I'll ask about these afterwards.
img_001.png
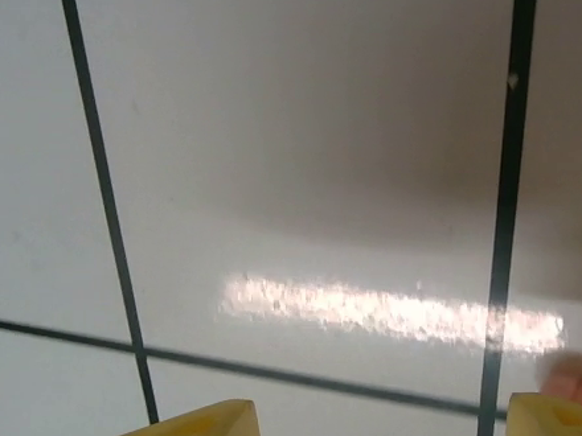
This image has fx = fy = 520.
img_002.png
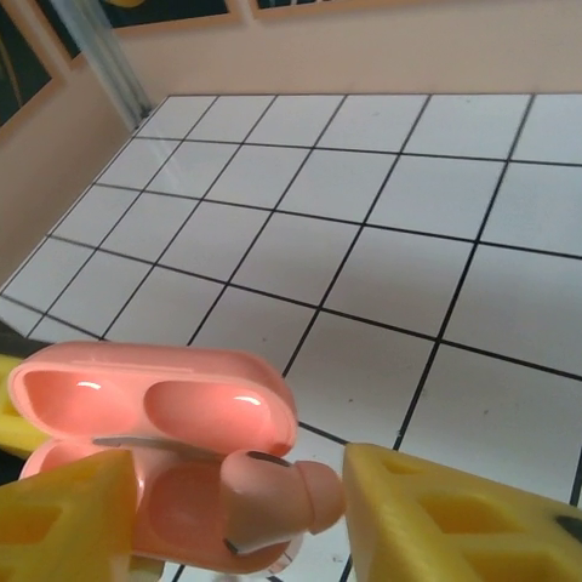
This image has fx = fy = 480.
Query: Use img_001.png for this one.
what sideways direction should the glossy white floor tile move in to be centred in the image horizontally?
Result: right
